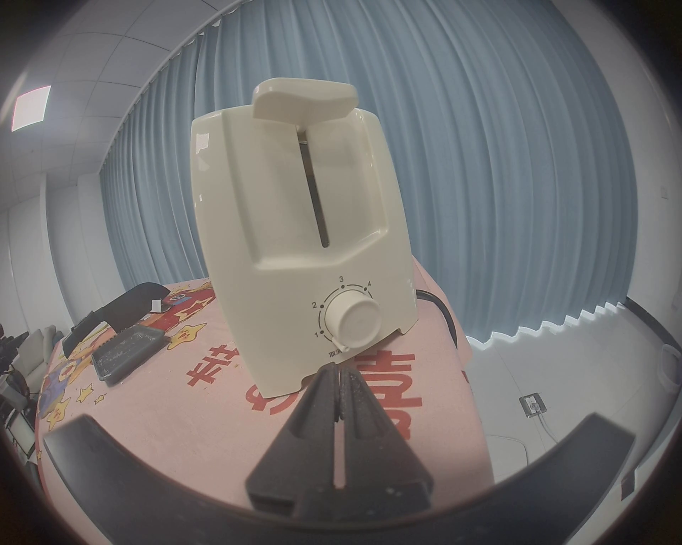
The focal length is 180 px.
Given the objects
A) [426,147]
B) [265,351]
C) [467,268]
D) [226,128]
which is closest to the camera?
[226,128]

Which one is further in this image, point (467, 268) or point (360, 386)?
point (467, 268)

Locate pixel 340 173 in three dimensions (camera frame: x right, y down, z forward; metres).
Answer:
(0.000, -0.055, 0.095)

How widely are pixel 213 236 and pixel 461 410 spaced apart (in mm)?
142

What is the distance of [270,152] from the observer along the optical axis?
7.4 cm

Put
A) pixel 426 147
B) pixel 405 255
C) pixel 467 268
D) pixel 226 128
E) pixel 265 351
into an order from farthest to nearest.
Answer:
pixel 467 268, pixel 426 147, pixel 405 255, pixel 265 351, pixel 226 128

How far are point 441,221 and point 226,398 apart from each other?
3.086 feet

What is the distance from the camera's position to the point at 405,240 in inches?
4.59

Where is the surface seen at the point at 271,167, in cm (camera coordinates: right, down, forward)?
(-3.3, -5.0, 7.7)

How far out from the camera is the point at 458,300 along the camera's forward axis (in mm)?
904

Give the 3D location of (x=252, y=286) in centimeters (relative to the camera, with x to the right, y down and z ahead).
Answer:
(-4.1, 0.7, 8.0)

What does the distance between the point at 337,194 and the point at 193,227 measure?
1467 mm

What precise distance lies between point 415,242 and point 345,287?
0.84 metres

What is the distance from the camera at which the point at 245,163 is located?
0.228 feet

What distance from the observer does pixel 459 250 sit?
2.628ft

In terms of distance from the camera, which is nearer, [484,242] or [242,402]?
[242,402]

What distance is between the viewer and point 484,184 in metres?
0.66

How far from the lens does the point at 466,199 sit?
0.71m

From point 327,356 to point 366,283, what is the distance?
47 mm

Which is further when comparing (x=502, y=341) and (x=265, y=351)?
(x=502, y=341)

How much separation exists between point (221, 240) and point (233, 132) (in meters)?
0.05

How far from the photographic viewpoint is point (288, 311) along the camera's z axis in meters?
0.09

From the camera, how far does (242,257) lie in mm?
76
